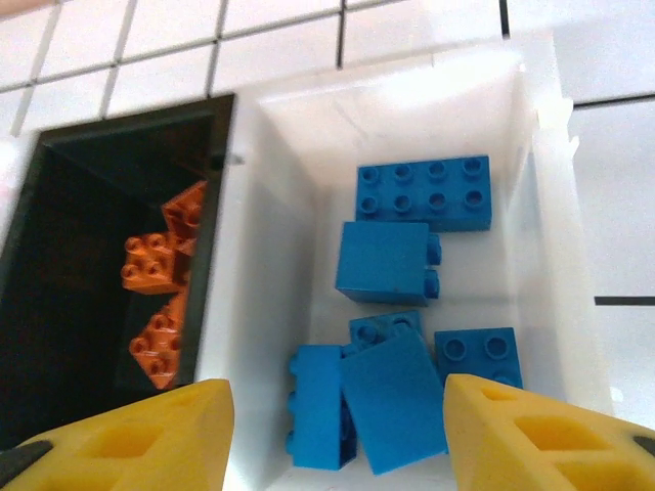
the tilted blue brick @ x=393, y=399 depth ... 5.3in.
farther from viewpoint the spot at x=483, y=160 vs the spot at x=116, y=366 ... The spot at x=116, y=366.
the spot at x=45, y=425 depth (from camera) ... 7.8in.
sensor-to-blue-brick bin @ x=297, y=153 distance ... 7.7in.
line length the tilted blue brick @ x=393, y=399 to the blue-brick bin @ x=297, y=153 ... 4.7in.
